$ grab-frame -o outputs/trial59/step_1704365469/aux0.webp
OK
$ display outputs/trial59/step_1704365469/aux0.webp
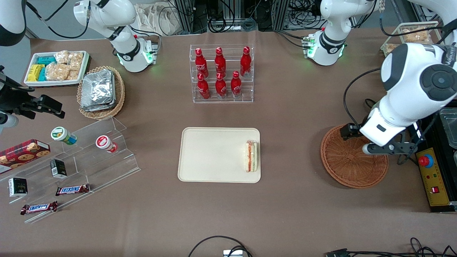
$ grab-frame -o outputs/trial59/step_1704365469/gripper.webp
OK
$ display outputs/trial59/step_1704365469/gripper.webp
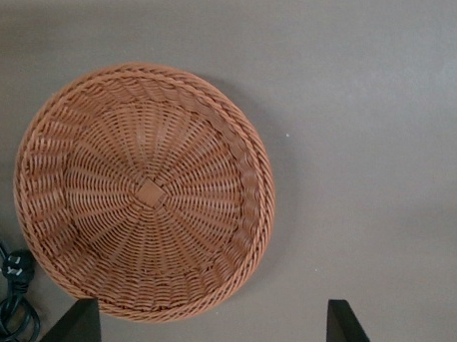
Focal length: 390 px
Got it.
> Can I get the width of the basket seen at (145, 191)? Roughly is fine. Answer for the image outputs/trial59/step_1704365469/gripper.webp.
29 cm
